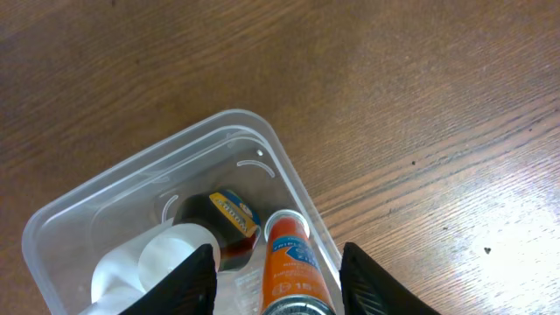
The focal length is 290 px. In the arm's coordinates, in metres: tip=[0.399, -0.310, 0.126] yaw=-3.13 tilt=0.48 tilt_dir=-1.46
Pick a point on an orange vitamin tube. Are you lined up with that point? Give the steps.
Orange vitamin tube: pixel (294, 287)
Spot straight below the gripper: (287, 204)
Error right in the image ≈ 0.006 m
Error up in the image ≈ -0.010 m
Image right, in the arm's axes = (cos(yaw), sin(yaw)) = (cos(-3.13), sin(-3.13)) = (-1.000, -0.012)
Image up, in the arm's axes = (-sin(yaw), cos(yaw)) = (0.012, -1.000)
Move = error right · image right + error up · image up = 0.006 · (-1.000, -0.012) + (-0.010) · (0.012, -1.000) = (-0.006, 0.010) m
Target = tip + move = (0.399, -0.310) + (-0.006, 0.010) = (0.393, -0.300) m
Length of the move = √((-0.006)² + 0.010²) = 0.012 m
Lined up (within 0.02 m)? 0.012 < 0.02, so yes
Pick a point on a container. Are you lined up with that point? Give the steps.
Container: pixel (224, 153)
Spot straight below the gripper: (287, 204)
Error right in the image ≈ -0.051 m
Error up in the image ≈ 0.041 m
Image right, in the arm's axes = (cos(yaw), sin(yaw)) = (cos(-3.13), sin(-3.13)) = (-1.000, -0.012)
Image up, in the arm's axes = (-sin(yaw), cos(yaw)) = (0.012, -1.000)
Move = error right · image right + error up · image up = -0.051 · (-1.000, -0.012) + 0.041 · (0.012, -1.000) = (0.051, -0.040) m
Target = tip + move = (0.399, -0.310) + (0.051, -0.040) = (0.450, -0.350) m
Length of the move = √(0.051² + (-0.040)²) = 0.065 m
Lined up (within 0.02 m)? 0.065 ≥ 0.02, so no
